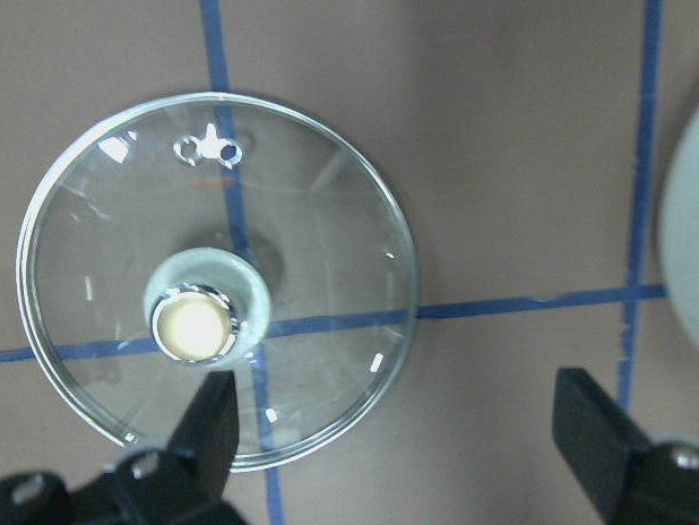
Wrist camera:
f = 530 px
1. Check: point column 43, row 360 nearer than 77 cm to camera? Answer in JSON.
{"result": true}
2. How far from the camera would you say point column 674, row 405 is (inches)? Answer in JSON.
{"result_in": 13.9}
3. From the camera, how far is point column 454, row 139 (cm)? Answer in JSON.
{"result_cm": 30.5}
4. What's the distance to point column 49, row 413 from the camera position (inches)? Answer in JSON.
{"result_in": 13.6}
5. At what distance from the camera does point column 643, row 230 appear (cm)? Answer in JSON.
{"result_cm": 32.0}
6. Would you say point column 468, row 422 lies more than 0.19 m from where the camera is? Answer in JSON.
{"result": true}
